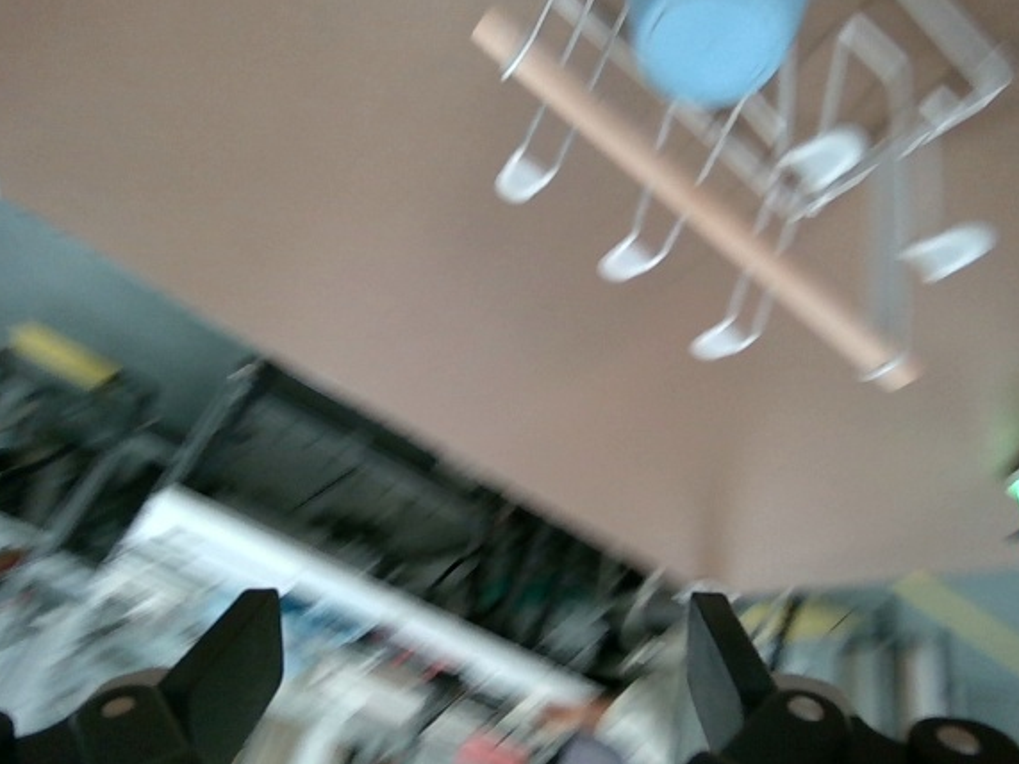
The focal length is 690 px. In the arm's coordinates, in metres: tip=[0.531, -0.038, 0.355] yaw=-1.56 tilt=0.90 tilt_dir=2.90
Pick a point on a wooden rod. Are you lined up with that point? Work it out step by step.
Wooden rod: at (693, 204)
Spot straight below the gripper: (642, 163)
Gap right in the picture ≈ 0.023 m
Gap up in the picture ≈ -0.016 m
Picture right, in the arm's axes = (cos(yaw), sin(yaw)) = (cos(-1.56), sin(-1.56)) = (0.011, -1.000)
Picture up, in the arm's axes = (-sin(yaw), cos(yaw)) = (1.000, 0.011)
Move = gap right · picture right + gap up · picture up = 0.023 · (0.011, -1.000) + (-0.016) · (1.000, 0.011) = (-0.016, -0.023) m
Target = tip + move = (0.531, -0.038) + (-0.016, -0.023) = (0.515, -0.061) m
Distance to move = √((-0.016)² + (-0.023)²) = 0.028 m
Lined up (within 0.02 m)? 0.028 ≥ 0.02, so no
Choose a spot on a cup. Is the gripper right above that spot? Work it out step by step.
Cup: at (720, 16)
Spot straight below the gripper: (642, 163)
Gap right in the picture ≈ 0.018 m
Gap up in the picture ≈ 0.056 m
Picture right, in the arm's axes = (cos(yaw), sin(yaw)) = (cos(-1.56), sin(-1.56)) = (0.011, -1.000)
Picture up, in the arm's axes = (-sin(yaw), cos(yaw)) = (1.000, 0.011)
Move = gap right · picture right + gap up · picture up = 0.018 · (0.011, -1.000) + 0.056 · (1.000, 0.011) = (0.056, -0.017) m
Target = tip + move = (0.531, -0.038) + (0.056, -0.017) = (0.587, -0.055) m
Distance to move = √(0.056² + (-0.017)²) = 0.059 m
Lined up (within 0.02 m)? 0.059 ≥ 0.02, so no
